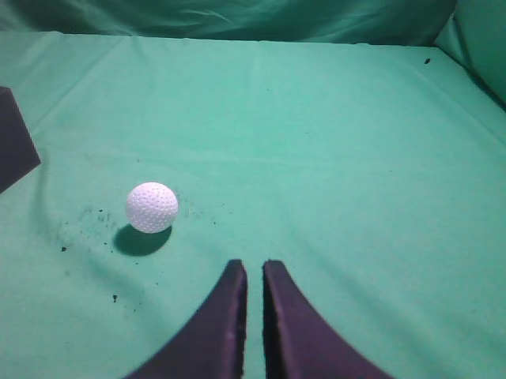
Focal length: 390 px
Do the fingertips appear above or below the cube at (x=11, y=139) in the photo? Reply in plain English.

The fingertips appear below the cube at (x=11, y=139) in the photo.

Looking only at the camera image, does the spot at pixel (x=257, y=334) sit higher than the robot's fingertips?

No.

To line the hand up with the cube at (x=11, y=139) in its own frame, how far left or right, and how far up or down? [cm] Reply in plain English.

It's 20.4 centimetres left and 3.9 centimetres down in the gripper's frame.

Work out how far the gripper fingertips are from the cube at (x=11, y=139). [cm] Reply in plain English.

About 31.0 centimetres straight-line.

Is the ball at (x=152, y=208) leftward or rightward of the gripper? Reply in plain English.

Hmm, left.

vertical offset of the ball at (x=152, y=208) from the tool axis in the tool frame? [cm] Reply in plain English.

Go 6.5 centimetres down.

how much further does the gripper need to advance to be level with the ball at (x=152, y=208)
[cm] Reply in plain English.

Approx. 14.9 centimetres.

